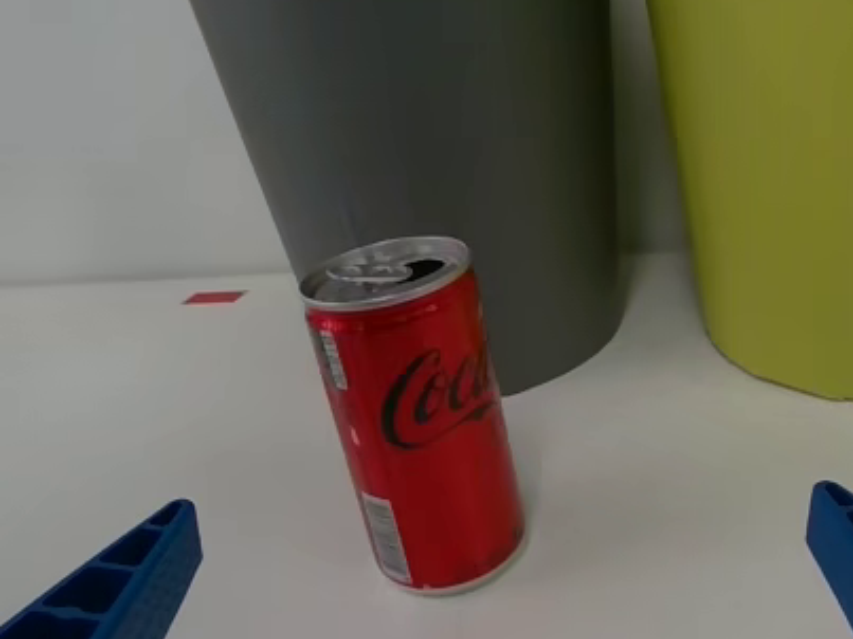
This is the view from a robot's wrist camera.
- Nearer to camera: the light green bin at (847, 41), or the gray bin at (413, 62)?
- Pretty sure it's the light green bin.
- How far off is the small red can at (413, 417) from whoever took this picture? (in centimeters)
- Roughly 23.6 cm.
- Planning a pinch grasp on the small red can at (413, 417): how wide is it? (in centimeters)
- 4.8 cm or so.
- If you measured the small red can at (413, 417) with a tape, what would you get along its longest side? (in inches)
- around 4.4 in
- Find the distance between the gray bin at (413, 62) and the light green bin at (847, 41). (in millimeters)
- They're about 152 mm apart.
